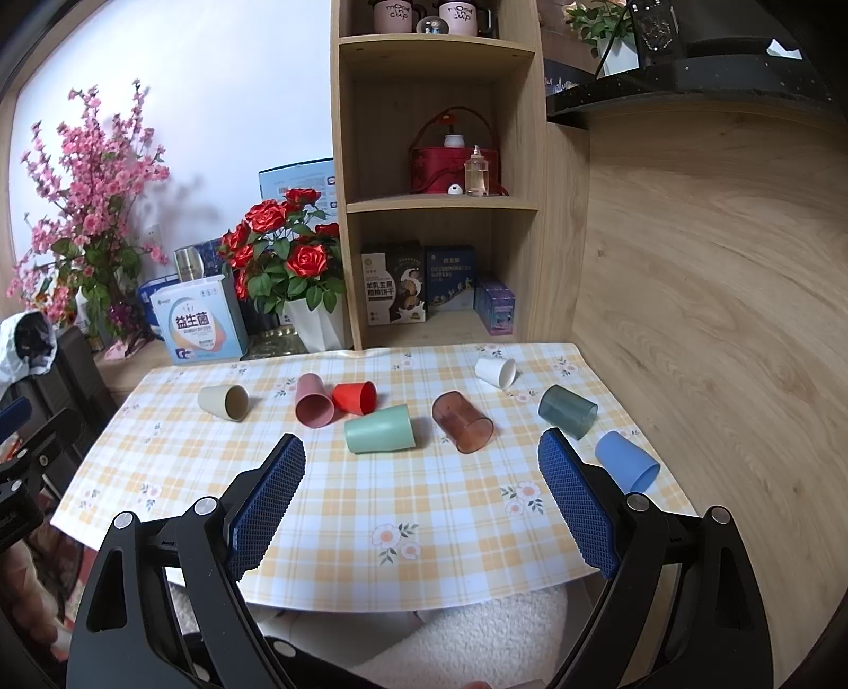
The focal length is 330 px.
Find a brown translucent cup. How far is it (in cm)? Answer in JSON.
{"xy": [461, 422], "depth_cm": 48.8}
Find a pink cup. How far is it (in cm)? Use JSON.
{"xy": [313, 400], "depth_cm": 59.1}
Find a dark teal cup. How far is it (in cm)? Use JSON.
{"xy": [568, 411], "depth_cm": 50.7}
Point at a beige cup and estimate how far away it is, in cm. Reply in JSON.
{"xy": [223, 403], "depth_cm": 53.5}
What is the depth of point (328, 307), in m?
0.64
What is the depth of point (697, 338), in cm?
36.3
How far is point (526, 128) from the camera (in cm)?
59.3
